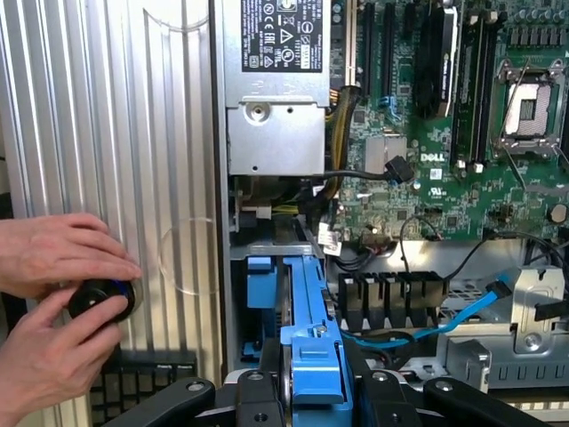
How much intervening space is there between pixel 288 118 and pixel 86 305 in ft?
0.947

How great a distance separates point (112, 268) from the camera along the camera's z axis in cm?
36.3

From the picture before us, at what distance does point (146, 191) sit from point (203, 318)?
16.6 centimetres

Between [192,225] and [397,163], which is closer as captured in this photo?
[397,163]

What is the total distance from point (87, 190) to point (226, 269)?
9.91 inches

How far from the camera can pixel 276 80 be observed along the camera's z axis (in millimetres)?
219

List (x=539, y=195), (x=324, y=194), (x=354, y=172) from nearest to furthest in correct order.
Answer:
(x=354, y=172) → (x=324, y=194) → (x=539, y=195)

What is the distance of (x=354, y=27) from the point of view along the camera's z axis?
342 millimetres

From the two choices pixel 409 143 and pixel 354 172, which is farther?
pixel 409 143

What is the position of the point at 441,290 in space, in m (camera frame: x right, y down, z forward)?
(0.149, 0.069, 0.329)

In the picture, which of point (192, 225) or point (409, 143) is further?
point (192, 225)

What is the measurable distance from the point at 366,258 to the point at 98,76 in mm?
353

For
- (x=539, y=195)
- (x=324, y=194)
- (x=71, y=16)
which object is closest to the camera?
(x=324, y=194)

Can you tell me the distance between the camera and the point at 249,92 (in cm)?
22.0

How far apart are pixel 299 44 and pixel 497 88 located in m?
0.269

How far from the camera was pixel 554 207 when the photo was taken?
39.4cm

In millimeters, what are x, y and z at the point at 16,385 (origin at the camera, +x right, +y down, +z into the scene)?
(-230, 145, 298)

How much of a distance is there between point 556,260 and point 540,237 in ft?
0.130

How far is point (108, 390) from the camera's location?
0.402 meters

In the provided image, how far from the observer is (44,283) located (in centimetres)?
34.0

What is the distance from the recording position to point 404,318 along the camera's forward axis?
329 millimetres

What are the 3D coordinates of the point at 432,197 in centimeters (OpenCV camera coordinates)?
(16.6, -2.2, 38.9)

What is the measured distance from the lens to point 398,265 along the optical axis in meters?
0.416
